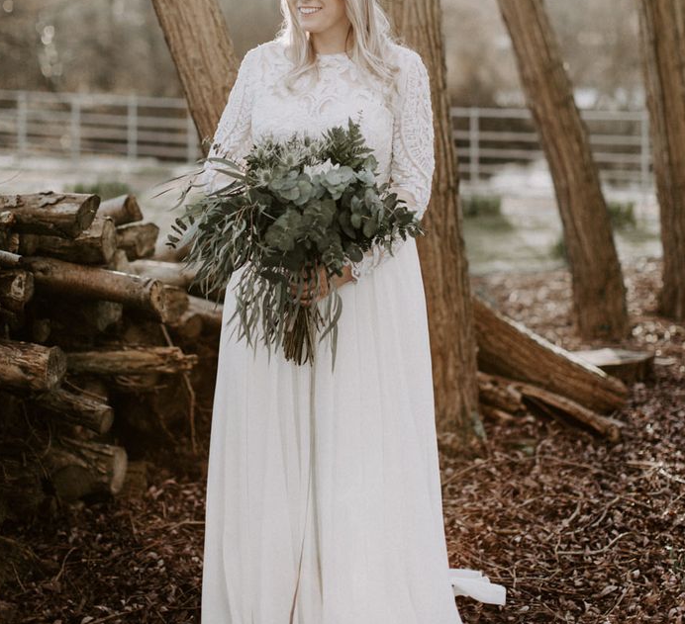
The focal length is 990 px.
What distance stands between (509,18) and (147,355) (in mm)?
4325

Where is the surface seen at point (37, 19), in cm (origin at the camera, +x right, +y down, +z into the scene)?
(-725, -696, 2355)

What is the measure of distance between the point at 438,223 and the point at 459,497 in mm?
1378

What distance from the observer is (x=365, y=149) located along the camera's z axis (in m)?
3.14

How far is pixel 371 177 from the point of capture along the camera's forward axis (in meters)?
3.00

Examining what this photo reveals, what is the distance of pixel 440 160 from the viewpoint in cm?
491

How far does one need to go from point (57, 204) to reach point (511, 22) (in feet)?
14.8

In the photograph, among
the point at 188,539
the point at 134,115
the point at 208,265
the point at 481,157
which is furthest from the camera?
the point at 481,157

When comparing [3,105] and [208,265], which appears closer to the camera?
[208,265]

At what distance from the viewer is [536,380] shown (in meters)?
6.02

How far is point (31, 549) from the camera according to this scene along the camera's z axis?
4.13 metres

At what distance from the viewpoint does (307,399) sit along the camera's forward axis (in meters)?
3.42

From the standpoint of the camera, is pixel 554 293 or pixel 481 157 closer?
pixel 554 293

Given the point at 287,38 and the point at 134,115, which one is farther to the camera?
the point at 134,115

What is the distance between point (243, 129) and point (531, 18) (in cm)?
456

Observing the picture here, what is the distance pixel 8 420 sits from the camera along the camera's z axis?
4.29m

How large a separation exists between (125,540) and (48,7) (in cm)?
2195

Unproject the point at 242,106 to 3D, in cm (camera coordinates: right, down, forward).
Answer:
(-35, -72, 349)

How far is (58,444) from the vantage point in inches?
176

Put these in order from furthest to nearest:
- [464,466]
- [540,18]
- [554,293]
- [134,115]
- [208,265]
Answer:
[134,115] → [554,293] → [540,18] → [464,466] → [208,265]

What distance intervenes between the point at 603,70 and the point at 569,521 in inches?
916

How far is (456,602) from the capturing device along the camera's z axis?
393 cm

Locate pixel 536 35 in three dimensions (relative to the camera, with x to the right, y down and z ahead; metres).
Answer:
(1.45, -2.08, 7.48)
